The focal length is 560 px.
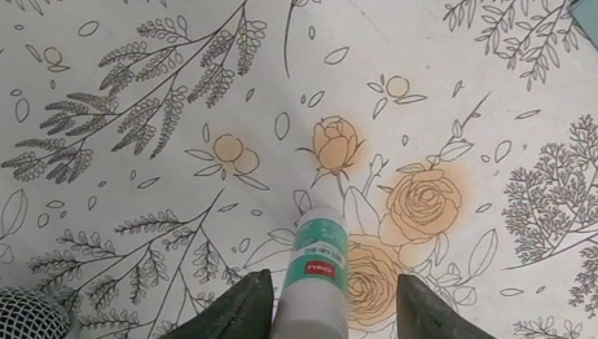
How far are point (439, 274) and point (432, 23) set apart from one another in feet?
0.304

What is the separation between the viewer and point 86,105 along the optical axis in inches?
8.10

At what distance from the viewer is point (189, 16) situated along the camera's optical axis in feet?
0.637

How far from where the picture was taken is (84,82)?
8.01 inches

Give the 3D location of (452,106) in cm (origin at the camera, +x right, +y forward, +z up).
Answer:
(5.4, 19.3, 2.2)

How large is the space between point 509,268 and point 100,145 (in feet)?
0.525

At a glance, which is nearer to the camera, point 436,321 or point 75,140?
point 436,321

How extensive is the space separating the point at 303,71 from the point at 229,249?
73 mm

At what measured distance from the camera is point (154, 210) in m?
0.214

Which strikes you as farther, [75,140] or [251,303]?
[75,140]

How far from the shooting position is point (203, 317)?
0.346ft

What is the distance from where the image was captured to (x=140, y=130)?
20.6cm

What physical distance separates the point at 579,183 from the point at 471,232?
0.139ft

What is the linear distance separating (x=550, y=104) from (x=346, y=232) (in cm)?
8.6

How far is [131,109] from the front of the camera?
0.204 meters

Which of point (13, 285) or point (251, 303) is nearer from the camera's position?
point (251, 303)

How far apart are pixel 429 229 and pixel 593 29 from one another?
88 millimetres

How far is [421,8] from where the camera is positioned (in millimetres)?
186

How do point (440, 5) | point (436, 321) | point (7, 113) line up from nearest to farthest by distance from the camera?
point (436, 321) → point (440, 5) → point (7, 113)

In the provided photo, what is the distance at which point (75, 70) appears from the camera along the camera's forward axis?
0.665ft

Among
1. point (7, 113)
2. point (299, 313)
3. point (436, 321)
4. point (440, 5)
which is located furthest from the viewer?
point (7, 113)

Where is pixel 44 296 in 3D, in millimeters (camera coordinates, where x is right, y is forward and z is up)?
(-94, 210, -48)

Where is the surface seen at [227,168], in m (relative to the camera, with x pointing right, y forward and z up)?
(-0.026, 0.207, 0.000)
